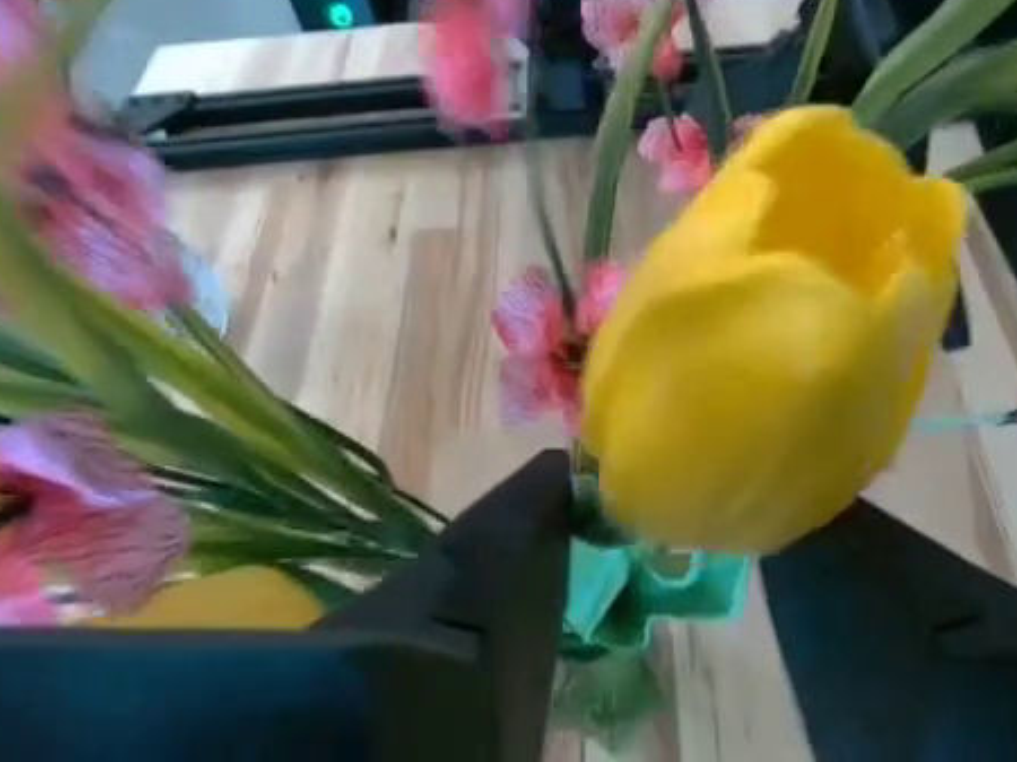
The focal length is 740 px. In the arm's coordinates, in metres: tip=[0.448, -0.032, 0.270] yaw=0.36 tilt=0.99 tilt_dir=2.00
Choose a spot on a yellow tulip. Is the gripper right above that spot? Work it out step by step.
Yellow tulip: at (780, 356)
Where the gripper would land: (671, 489)
Gap right in the image ≈ 0.011 m
Gap up in the image ≈ -0.010 m, after correcting for the viewing angle (in raw pixels, the point is above the landing spot)
Image right, in the arm's axes = (cos(yaw), sin(yaw)) = (cos(0.36), sin(0.36)) = (0.936, 0.352)
Image up, in the arm's axes = (-sin(yaw), cos(yaw)) = (-0.352, 0.936)
Move = gap right × image right + gap up × image up = 0.011 × (0.936, 0.352) + (-0.010) × (-0.352, 0.936) = (0.014, -0.005) m
Target = tip + move = (0.448, -0.032) + (0.014, -0.005) = (0.462, -0.037) m
Length of the move = √(0.014² + (-0.005)²) = 0.015 m
Lined up (within 0.02 m)? 0.015 < 0.02, so yes
